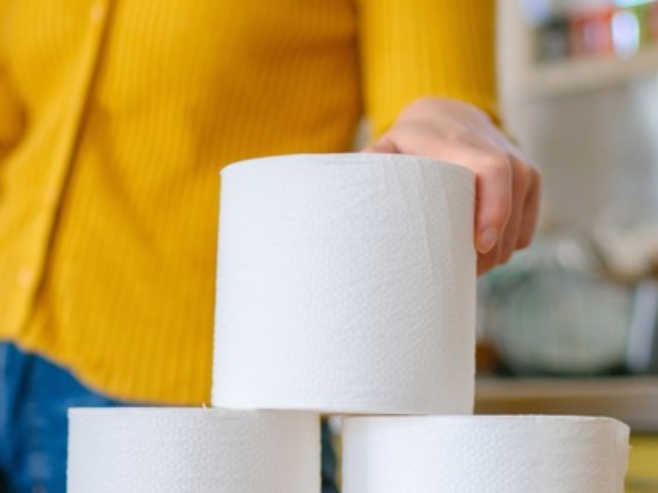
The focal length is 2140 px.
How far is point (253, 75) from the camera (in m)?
1.413
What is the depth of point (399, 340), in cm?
104.1
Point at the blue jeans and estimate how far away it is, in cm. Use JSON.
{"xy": [37, 459], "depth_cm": 148.0}
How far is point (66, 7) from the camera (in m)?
1.484
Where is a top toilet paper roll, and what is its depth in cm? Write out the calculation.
Location: (347, 286)
Endpoints: (215, 355), (472, 216)
Apparent size = sqrt((472 - 215)^2 + (355 - 216)^2) = 292 px
Actual size ≈ 14.3 cm
Depth = focal length * actual size / apparent size = 2140 * 14.3 / 292 = 104.8 cm
